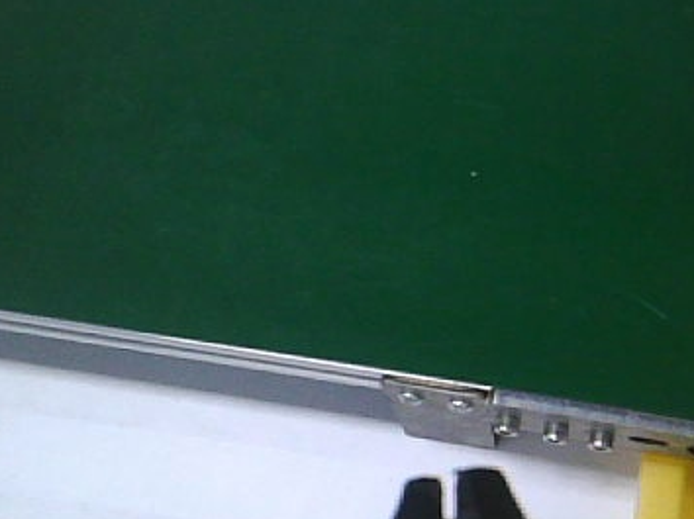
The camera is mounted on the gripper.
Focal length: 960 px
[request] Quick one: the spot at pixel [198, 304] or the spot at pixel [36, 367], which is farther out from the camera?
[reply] spot at pixel [36, 367]
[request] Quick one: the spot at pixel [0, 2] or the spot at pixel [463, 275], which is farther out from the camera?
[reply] spot at pixel [0, 2]
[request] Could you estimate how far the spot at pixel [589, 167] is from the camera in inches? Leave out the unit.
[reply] 12.0
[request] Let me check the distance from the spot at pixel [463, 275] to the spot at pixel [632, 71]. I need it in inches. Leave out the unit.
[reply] 3.6
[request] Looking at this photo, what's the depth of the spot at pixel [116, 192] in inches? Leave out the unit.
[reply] 13.0
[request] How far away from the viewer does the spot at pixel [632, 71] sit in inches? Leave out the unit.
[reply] 12.4
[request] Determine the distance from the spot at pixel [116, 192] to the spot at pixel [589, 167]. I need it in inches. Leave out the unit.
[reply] 6.1
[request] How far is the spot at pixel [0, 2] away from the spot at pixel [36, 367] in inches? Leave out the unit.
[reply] 5.4
